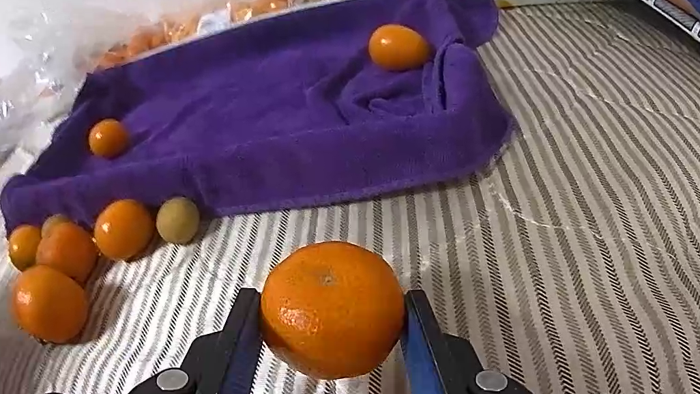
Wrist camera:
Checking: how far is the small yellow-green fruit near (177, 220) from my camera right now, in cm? 20.9 cm
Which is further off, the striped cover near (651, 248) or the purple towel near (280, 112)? The purple towel
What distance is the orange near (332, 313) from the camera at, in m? 0.100 m
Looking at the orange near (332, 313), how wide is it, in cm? 3.7 cm
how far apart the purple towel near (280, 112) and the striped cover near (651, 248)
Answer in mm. 234 mm
